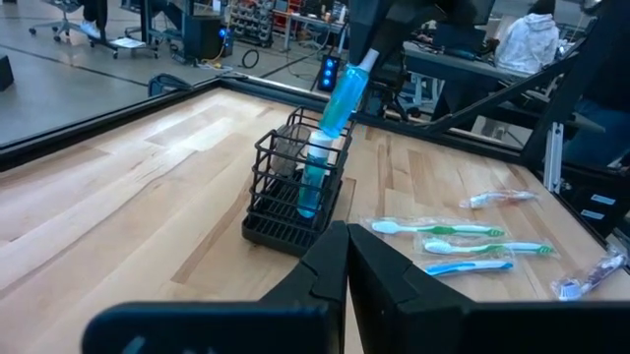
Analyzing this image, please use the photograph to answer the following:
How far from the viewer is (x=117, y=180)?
385mm

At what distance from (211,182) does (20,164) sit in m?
0.216

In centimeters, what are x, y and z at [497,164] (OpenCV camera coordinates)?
(39.9, -3.4, 70.3)

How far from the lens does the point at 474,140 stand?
0.767m

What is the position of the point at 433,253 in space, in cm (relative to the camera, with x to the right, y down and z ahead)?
(14.1, 9.0, 38.8)

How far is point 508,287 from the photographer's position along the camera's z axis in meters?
0.366

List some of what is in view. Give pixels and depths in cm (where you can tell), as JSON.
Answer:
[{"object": "person", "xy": [528, 39]}, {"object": "toothbrushing station", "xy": [293, 201]}, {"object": "blue tube", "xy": [339, 93], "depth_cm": 31.0}]

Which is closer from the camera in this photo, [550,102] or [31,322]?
[31,322]

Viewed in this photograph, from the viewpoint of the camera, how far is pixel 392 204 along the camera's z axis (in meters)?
0.462

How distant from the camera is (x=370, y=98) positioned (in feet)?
2.364

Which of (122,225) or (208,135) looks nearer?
(122,225)

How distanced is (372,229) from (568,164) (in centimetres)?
59.8

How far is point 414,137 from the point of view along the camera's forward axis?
0.746 m

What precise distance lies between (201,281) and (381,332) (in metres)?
0.261

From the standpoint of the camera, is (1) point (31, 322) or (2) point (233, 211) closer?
(1) point (31, 322)

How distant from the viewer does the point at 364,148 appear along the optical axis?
0.621 meters

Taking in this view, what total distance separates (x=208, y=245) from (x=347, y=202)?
196 mm

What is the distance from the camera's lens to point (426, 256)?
1.253 feet
